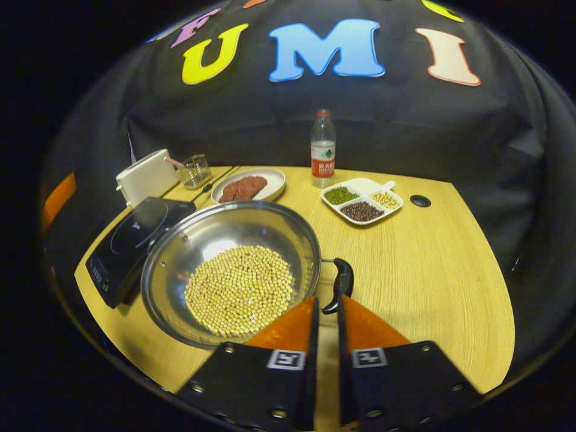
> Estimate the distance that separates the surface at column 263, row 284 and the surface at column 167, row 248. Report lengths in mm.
approx 182 mm
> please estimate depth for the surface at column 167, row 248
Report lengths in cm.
Maybe 27.9 cm.
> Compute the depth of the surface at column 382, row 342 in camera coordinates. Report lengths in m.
Depth: 0.064 m.
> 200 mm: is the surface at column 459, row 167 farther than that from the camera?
Yep
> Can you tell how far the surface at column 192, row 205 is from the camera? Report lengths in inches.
The camera is 16.3 in from the surface at column 192, row 205.
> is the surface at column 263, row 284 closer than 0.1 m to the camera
Nope
